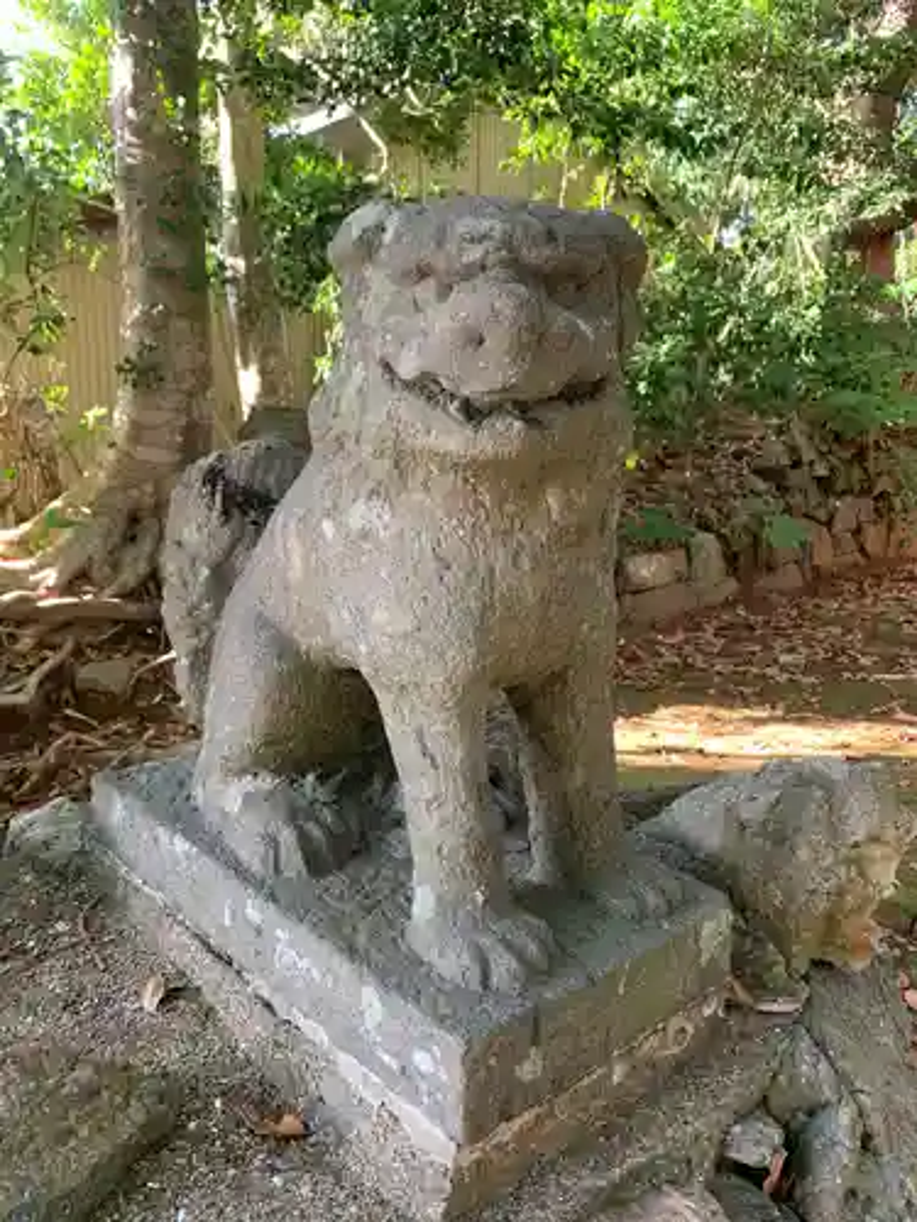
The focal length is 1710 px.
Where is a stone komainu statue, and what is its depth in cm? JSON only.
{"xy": [443, 573], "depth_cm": 154.3}
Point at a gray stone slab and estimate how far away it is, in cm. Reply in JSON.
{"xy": [412, 1010], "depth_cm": 158.4}
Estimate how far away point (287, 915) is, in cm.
173.0
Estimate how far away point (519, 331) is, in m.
1.433
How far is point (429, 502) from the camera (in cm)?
153.4
